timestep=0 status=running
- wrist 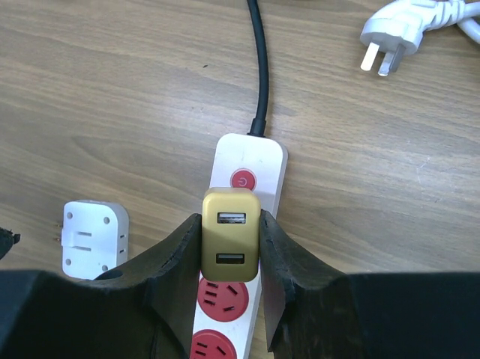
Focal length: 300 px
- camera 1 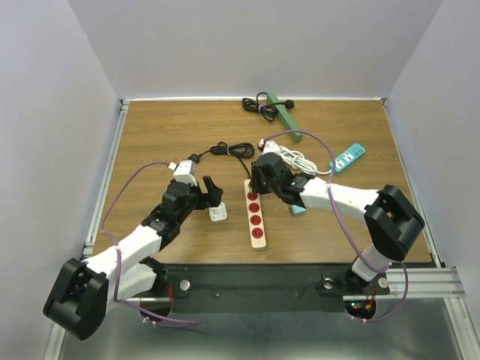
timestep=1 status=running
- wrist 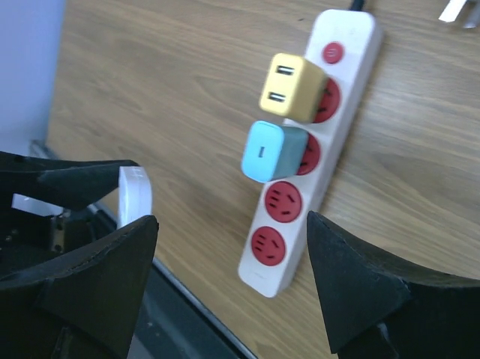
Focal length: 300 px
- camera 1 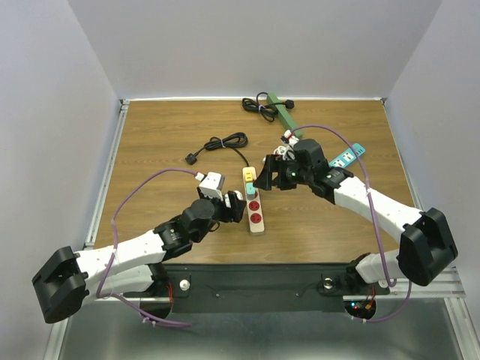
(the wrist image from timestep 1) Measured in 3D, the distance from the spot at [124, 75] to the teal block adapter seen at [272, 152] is 31.5 cm.
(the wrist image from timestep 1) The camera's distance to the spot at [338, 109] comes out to 22.4 cm.
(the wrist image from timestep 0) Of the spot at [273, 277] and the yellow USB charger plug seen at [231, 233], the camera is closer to the spot at [273, 277].
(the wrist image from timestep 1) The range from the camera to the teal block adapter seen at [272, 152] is 20.7 cm.
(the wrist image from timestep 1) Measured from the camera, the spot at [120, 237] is 10.8 cm away.
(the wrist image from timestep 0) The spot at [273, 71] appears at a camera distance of 21.7 cm.
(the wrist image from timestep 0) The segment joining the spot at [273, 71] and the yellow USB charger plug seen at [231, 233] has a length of 14.0 cm.
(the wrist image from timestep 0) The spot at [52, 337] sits 3.5 cm from the camera.
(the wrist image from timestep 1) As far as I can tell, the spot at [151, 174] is 40.3 cm from the camera.
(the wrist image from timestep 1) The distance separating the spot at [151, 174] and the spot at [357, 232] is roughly 27.3 cm.
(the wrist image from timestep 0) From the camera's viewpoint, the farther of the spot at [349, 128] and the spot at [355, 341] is the spot at [349, 128].
